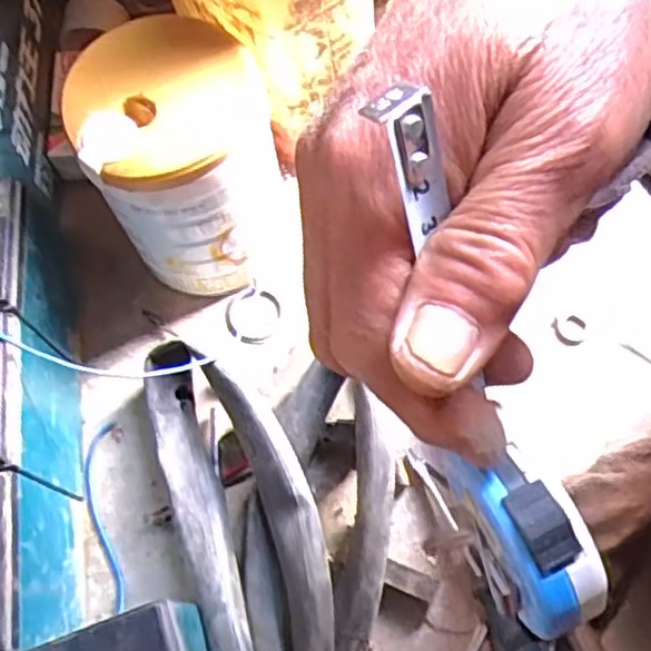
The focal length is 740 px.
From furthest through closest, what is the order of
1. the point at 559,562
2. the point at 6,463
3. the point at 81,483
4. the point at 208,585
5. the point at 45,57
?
the point at 45,57 → the point at 81,483 → the point at 208,585 → the point at 6,463 → the point at 559,562

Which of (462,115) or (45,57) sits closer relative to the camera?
(462,115)

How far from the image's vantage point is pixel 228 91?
1.591 feet

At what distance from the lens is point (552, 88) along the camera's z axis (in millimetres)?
151

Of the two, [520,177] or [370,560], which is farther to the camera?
[370,560]

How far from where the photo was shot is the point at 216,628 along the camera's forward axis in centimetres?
45.9

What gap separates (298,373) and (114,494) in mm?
161

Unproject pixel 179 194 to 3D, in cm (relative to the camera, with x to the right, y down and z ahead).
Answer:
(-9.1, -8.2, 46.2)

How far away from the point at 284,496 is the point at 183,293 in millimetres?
199

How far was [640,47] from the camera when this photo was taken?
0.160m

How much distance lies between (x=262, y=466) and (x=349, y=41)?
0.996 feet

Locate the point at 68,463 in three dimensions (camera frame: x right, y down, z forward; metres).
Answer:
(-0.179, 0.096, 0.519)

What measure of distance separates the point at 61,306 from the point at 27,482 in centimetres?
13.8

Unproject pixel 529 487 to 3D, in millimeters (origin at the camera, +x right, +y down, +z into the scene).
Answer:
(52, 42, 191)

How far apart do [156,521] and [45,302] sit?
0.172 meters

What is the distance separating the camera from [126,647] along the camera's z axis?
386 millimetres

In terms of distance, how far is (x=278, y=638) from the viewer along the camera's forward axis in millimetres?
448

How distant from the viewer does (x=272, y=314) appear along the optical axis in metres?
0.589

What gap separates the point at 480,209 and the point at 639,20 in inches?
2.20

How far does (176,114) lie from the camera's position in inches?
18.33

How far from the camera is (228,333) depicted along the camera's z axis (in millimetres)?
580

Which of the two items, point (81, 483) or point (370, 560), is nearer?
point (370, 560)

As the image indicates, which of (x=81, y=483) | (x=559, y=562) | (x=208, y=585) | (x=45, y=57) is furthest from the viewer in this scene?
(x=45, y=57)
